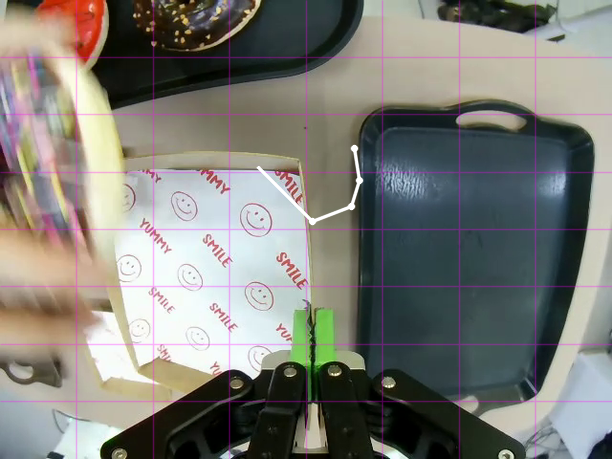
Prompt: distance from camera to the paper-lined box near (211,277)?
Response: about 0.176 meters

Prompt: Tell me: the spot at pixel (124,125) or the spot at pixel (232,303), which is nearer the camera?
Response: the spot at pixel (232,303)

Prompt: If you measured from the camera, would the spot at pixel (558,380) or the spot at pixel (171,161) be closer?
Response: the spot at pixel (171,161)

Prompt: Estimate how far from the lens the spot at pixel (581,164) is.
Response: about 0.314 meters

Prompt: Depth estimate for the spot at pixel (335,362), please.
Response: about 0.108 meters

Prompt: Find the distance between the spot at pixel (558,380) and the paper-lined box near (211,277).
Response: about 0.568 meters

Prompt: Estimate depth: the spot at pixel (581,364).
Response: about 1.379 meters

